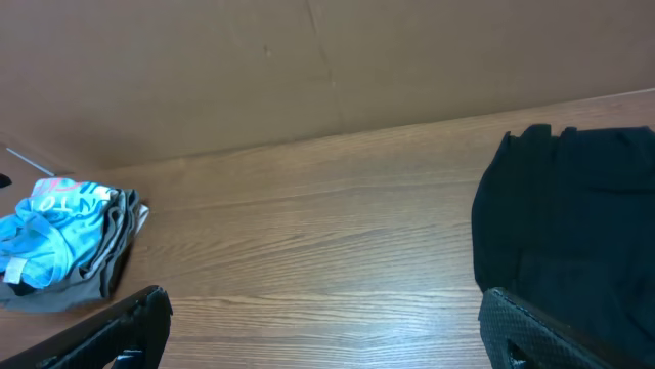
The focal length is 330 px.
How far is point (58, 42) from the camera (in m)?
0.611
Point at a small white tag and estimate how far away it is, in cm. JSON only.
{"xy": [16, 262], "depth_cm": 63.8}
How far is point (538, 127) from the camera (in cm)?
64.9
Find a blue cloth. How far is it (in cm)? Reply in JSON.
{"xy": [51, 235], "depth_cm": 66.5}
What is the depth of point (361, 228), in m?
0.656
